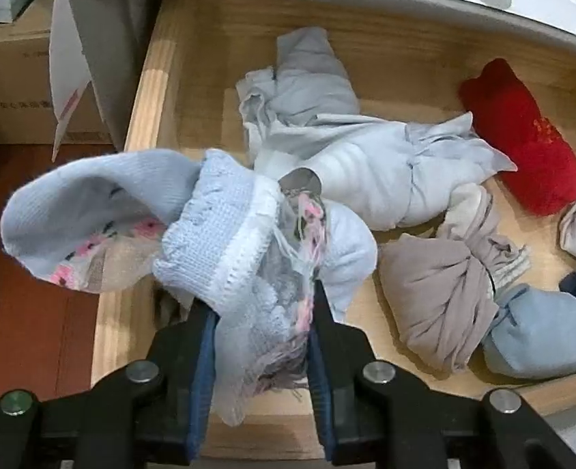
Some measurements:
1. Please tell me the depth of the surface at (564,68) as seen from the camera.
340 mm
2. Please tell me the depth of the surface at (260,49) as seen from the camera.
314 mm
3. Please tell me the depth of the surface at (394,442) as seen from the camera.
61 mm
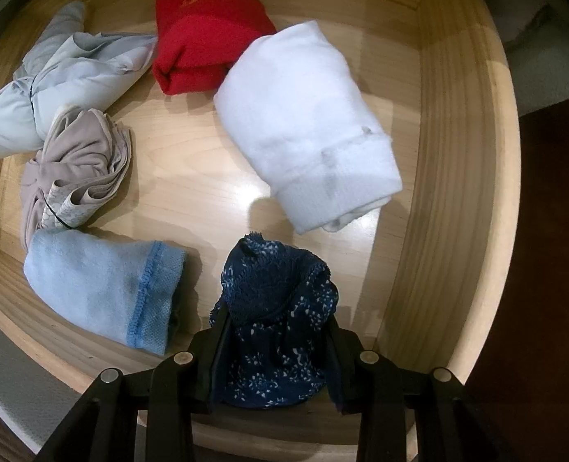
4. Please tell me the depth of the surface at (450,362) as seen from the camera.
79 mm
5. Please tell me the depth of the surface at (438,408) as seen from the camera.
49 mm
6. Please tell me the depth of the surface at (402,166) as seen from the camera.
158 mm
